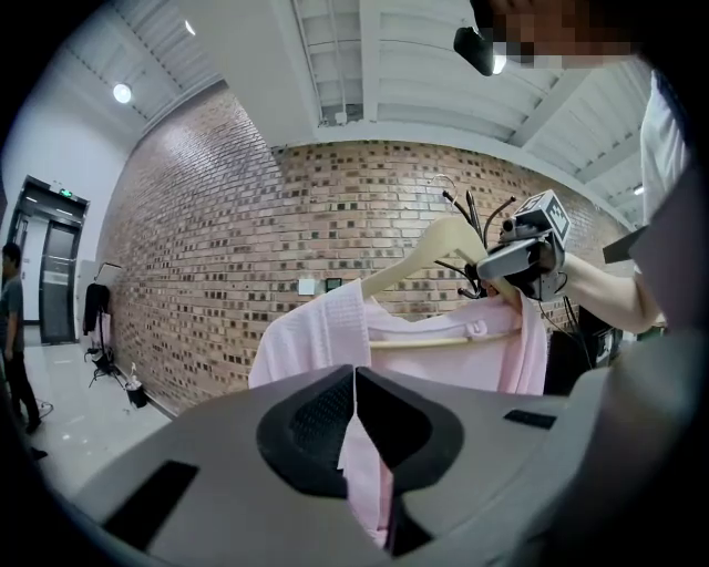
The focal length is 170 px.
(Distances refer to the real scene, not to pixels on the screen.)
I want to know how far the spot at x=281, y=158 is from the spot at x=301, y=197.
~46.2 centimetres.

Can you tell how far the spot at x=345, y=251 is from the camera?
~100.7 centimetres.

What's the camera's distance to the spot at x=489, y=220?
~52.9 centimetres.

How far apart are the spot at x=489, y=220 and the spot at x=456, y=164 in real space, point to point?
~87.9 centimetres.

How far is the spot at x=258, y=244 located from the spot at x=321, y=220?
~46.8 centimetres.

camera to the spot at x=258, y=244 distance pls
~104.7 centimetres.

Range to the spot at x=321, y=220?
~103.5 centimetres.

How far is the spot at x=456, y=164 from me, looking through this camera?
~103.0 centimetres.

